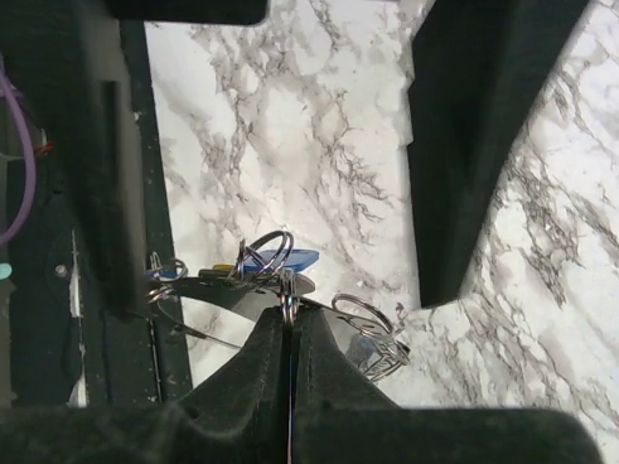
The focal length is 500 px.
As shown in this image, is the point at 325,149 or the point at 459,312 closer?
the point at 459,312

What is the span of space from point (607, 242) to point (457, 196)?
0.52 metres

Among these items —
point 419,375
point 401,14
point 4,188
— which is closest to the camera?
point 419,375

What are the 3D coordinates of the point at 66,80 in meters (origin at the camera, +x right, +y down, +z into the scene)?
(-0.041, -0.025, 0.084)

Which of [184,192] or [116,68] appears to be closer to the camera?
[116,68]

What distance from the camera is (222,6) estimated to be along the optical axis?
13.2 centimetres

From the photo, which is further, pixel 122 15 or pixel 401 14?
pixel 401 14

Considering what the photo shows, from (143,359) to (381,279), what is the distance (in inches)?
9.50

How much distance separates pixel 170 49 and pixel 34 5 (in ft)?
1.86

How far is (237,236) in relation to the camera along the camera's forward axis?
0.51 m

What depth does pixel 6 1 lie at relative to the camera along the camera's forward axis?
0.08m

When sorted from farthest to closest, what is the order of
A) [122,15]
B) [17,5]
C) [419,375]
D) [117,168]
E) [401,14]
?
1. [401,14]
2. [419,375]
3. [122,15]
4. [117,168]
5. [17,5]

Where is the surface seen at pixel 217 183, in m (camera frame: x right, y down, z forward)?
(-0.098, -0.051, 0.532)

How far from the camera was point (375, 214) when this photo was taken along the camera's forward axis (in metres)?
0.53

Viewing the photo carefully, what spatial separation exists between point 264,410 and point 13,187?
1.759 ft

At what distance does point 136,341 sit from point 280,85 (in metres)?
0.33

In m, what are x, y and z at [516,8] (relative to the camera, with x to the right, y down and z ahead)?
(0.037, -0.040, 0.088)

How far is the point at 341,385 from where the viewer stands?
0.274 feet

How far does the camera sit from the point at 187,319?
47.0cm

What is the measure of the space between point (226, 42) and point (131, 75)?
0.12 m

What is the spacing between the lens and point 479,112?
0.323 ft

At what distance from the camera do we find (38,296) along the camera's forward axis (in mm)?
468

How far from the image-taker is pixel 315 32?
0.63 meters
